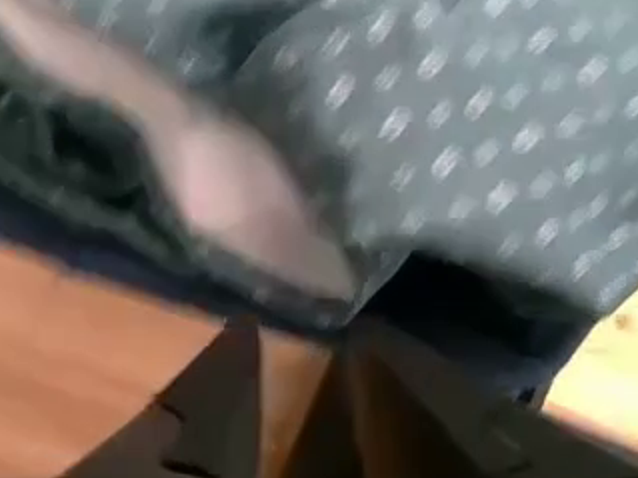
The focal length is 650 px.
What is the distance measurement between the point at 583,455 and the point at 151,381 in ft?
0.815

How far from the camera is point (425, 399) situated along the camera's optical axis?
2.98 inches

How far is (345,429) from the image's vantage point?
30.1 cm

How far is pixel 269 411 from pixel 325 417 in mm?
26

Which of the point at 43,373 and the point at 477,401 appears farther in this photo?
the point at 43,373

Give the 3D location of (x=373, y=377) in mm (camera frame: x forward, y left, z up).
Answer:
(90, -7, -19)

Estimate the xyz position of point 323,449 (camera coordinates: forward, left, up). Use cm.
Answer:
(30.0, -0.1, -9.6)

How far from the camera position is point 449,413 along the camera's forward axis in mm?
72

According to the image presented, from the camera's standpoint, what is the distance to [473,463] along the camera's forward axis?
0.205 feet

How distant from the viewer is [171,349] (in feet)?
0.947

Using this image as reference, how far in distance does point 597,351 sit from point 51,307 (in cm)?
25.6

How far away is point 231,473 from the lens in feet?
0.213

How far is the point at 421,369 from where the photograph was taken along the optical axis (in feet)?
0.278

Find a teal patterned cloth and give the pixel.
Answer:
[461, 87]

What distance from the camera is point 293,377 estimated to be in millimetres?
305
